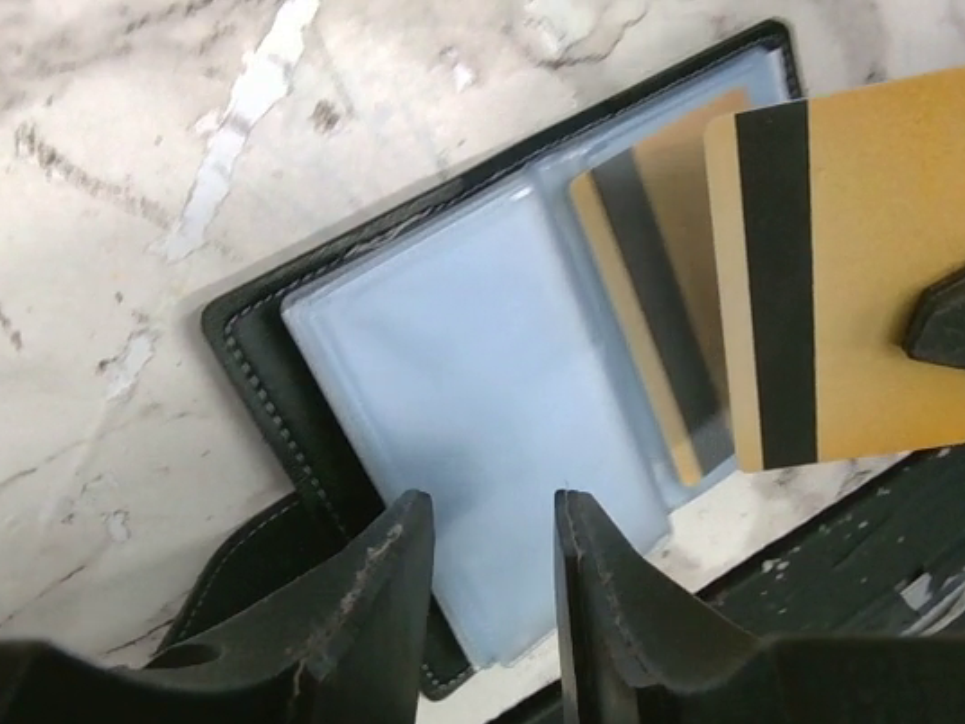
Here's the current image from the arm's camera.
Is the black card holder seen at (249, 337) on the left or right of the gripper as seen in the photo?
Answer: left
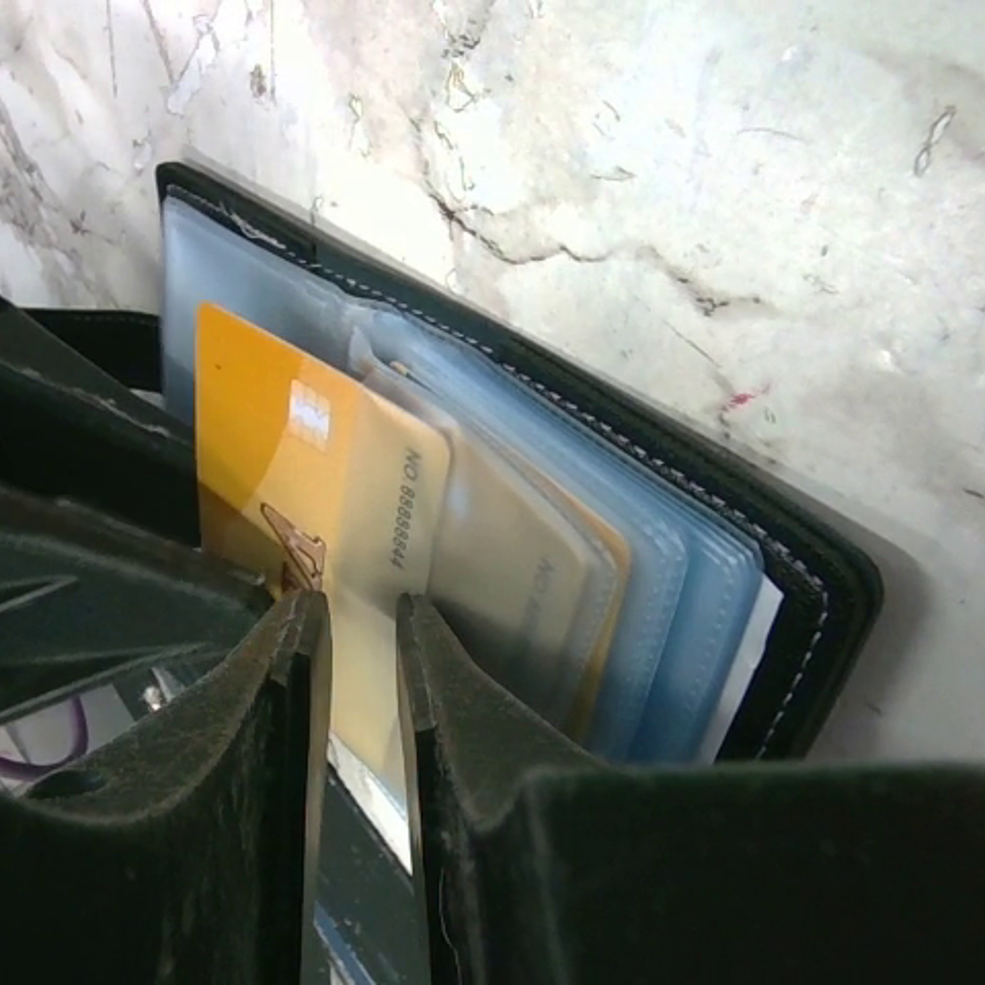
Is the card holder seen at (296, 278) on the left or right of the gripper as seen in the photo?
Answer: left
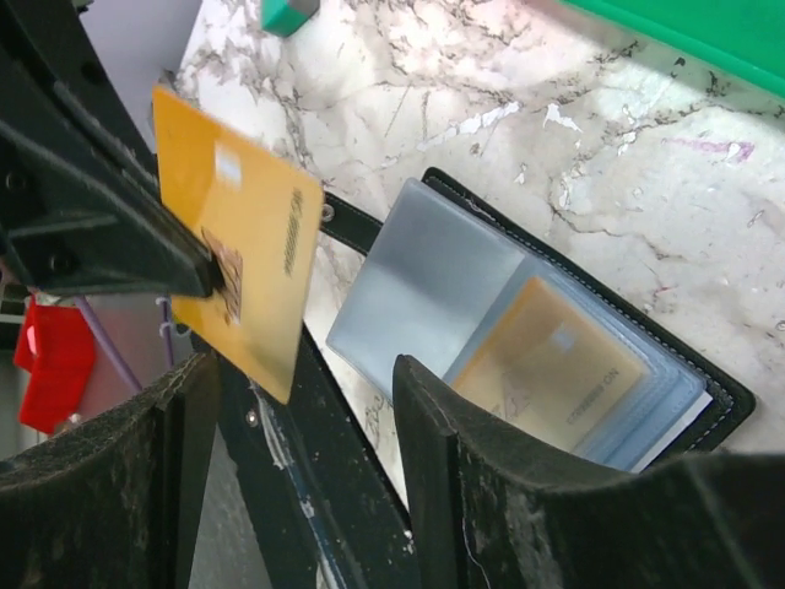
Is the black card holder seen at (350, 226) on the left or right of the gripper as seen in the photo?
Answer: right
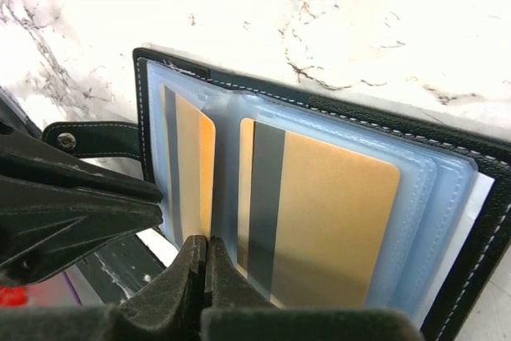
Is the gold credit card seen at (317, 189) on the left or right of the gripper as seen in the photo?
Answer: right
